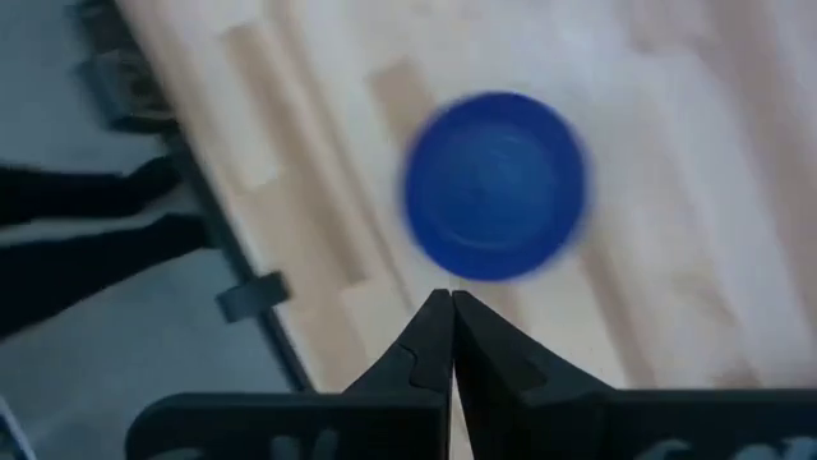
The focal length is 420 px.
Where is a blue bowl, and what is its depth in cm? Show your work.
Position in the image: (494, 184)
Opposite edges: (494, 93), (494, 280)
Size in pixels = 280 - 93 = 187 px
Real size ≈ 12.7 cm
Distance = focal length × real size / size in pixels = 420 × 12.7 / 187 = 28.5 cm
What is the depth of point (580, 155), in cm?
28.1
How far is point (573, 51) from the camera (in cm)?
27.8
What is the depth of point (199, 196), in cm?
31.7
